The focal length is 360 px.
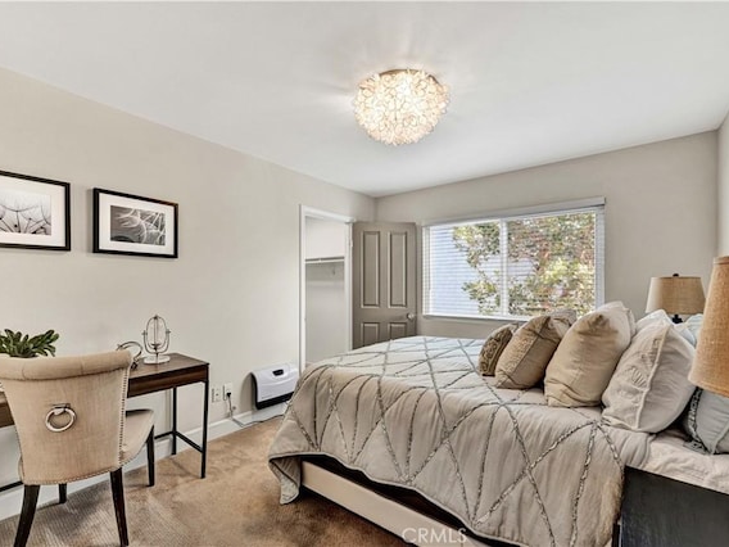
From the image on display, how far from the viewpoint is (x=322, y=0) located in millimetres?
1469

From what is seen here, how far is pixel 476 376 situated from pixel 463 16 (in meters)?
1.75

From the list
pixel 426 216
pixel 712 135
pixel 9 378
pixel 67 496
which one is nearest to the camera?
pixel 9 378

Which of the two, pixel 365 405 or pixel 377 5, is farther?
pixel 365 405

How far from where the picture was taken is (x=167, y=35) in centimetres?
166

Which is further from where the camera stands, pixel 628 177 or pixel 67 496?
pixel 628 177

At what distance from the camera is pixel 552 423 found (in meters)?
1.41

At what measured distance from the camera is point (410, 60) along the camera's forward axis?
1.89m

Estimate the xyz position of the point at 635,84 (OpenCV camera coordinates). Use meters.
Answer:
(1.58, -1.10, 2.16)

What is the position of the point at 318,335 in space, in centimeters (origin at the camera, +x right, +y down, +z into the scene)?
(-65, 88, 509)

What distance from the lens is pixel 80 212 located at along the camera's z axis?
7.29 ft

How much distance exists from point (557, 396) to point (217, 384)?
2534 millimetres

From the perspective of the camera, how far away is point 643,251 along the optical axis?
3.12 metres

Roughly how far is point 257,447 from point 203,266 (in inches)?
58.7

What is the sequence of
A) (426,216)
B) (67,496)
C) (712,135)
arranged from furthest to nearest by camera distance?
1. (426,216)
2. (712,135)
3. (67,496)

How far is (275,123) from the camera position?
2.62 meters

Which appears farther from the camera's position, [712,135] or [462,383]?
[712,135]

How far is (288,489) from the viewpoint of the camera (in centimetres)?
209

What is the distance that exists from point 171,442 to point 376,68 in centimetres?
289

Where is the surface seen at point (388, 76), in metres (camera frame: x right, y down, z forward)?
(0.13, -1.07, 1.96)

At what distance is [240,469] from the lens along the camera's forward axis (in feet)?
8.06

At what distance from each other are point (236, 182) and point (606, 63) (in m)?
2.71

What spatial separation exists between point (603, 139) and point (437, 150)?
132 cm
